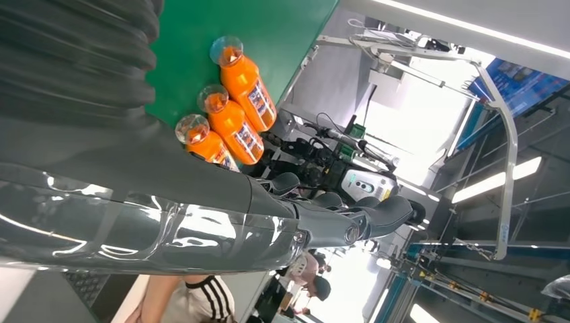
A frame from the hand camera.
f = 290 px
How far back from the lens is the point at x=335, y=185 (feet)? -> 6.2 ft
